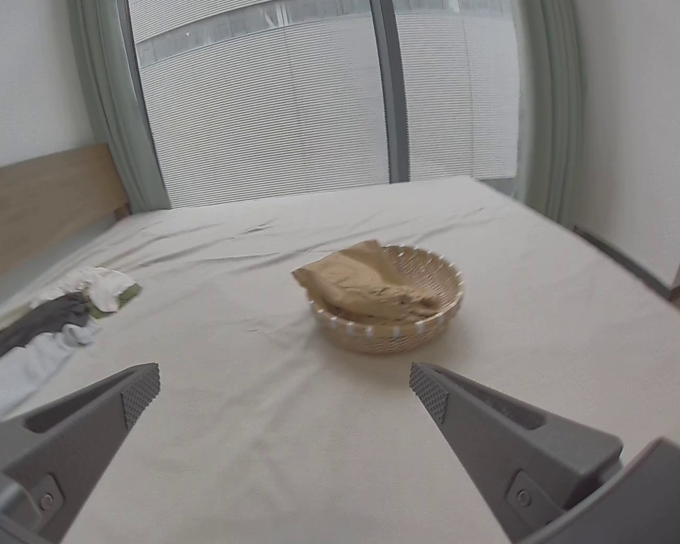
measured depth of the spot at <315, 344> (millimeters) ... 472
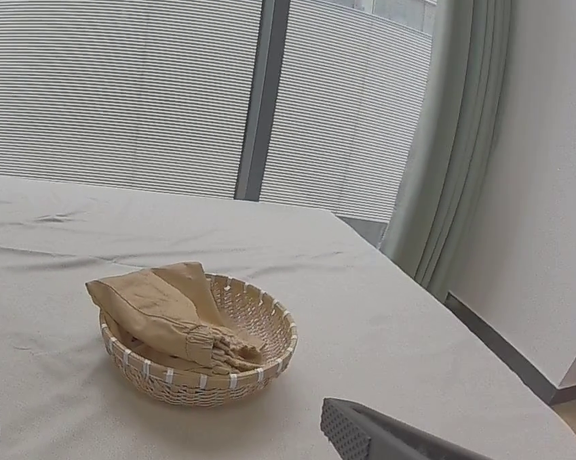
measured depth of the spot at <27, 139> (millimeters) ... 1180
